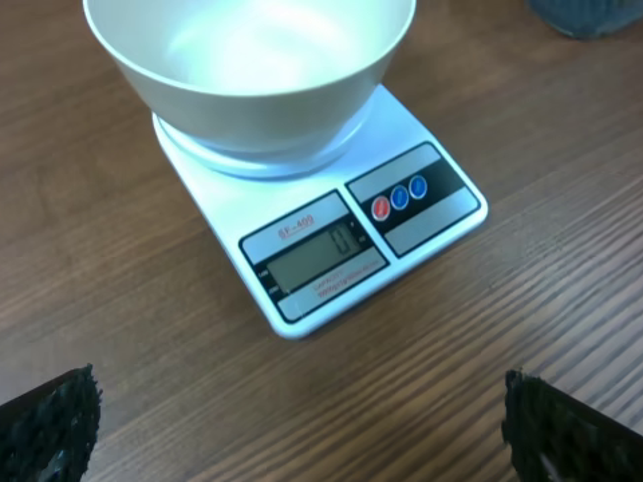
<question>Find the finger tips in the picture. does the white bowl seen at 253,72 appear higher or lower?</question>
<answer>Higher.</answer>
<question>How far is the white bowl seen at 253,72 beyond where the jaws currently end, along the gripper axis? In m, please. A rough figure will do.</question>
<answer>Roughly 0.23m.</answer>
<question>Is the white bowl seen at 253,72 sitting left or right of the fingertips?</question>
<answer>Left.</answer>
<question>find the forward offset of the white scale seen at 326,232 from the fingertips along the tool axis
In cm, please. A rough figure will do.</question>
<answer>Roughly 16cm.</answer>
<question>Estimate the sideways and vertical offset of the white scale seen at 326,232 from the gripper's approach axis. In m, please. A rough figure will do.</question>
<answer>Right 0.01m, then down 0.03m.</answer>
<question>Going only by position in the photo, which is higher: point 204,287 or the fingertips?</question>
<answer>Point 204,287.</answer>
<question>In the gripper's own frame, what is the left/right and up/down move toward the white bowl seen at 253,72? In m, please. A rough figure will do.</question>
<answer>Left 0.04m, then up 0.05m.</answer>
